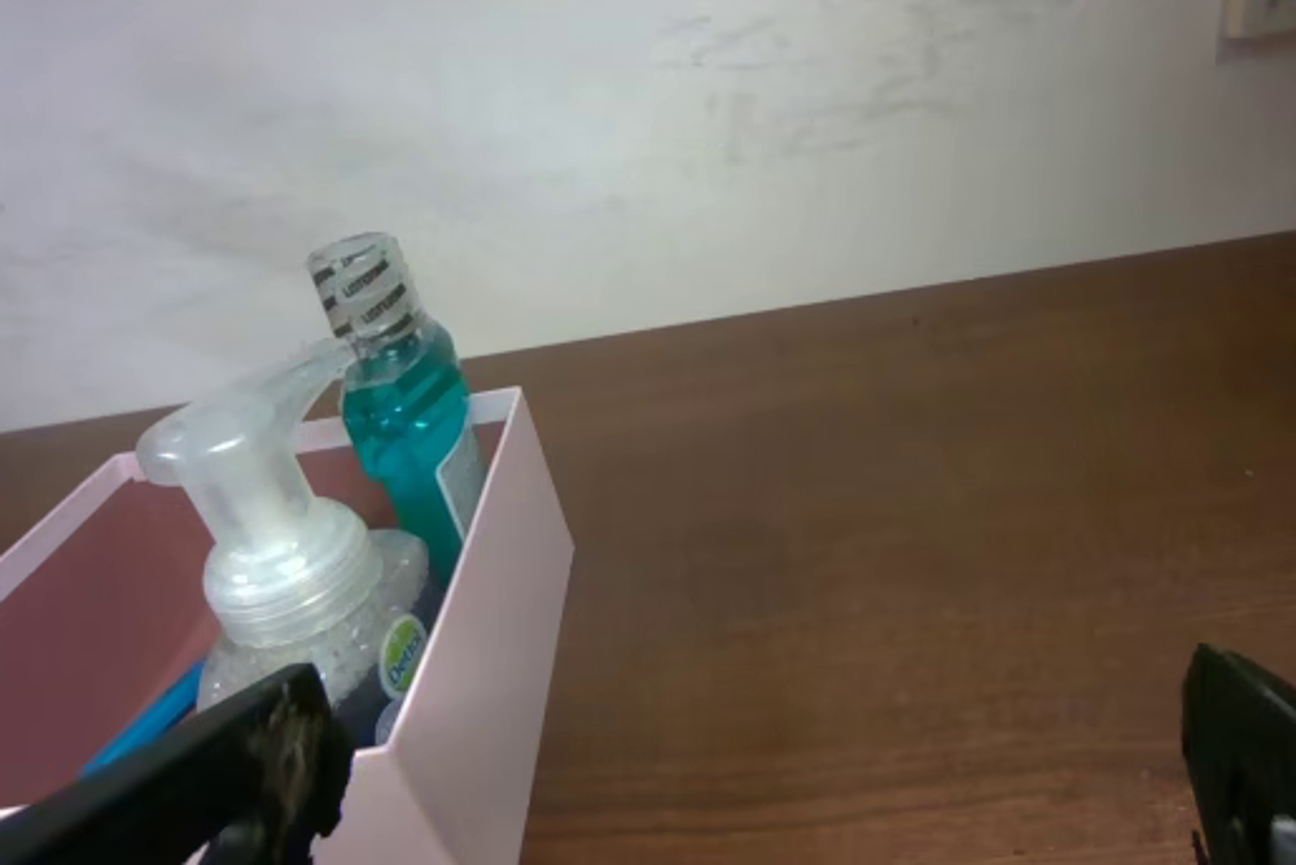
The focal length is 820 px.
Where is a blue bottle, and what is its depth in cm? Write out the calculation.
Pixel: (404, 412)
Opposite edges: (349, 431), (467, 392)
Size in pixels = √((467 - 349)² + (431 - 392)²) = 124 px
Real size ≈ 4.5 cm
Distance = focal length × real size / size in pixels = 820 × 4.5 / 124 = 29.8 cm
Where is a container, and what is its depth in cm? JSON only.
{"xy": [492, 619], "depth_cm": 28.4}
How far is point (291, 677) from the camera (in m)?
0.084
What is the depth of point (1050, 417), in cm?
44.0
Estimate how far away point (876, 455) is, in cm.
43.5
